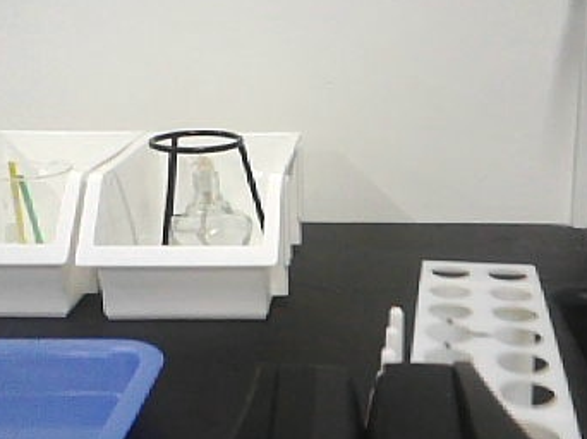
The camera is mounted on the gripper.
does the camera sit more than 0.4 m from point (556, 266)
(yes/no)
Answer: Yes.
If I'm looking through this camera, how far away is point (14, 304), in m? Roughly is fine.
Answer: 0.70 m.
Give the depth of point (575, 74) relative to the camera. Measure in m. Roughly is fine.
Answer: 0.86 m.
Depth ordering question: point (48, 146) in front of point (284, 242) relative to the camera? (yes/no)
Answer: No.
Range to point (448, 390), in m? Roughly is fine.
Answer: 0.11 m.
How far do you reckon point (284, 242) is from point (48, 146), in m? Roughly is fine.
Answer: 0.32 m.
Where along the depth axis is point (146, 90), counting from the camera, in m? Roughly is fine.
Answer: 0.92 m.
